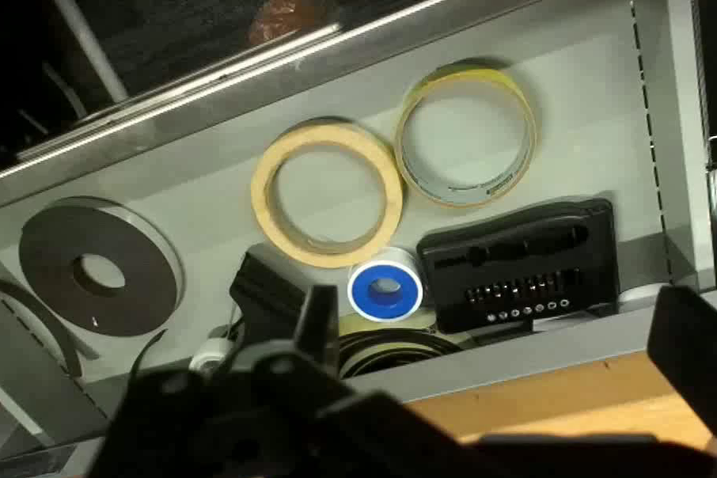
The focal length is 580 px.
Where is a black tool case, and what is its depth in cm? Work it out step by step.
Position in the image: (517, 263)
Edge pixels: (424, 292), (616, 244)
Span in the image = sqrt((616 - 424)^2 + (292 - 244)^2) = 198 px
Physical span ≈ 13.2 cm
Distance from the camera = focal length * physical span / span in the image = 580 * 13.2 / 198 = 38.7 cm
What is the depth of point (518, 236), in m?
0.383
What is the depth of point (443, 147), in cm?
37.0
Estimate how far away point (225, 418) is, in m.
0.110
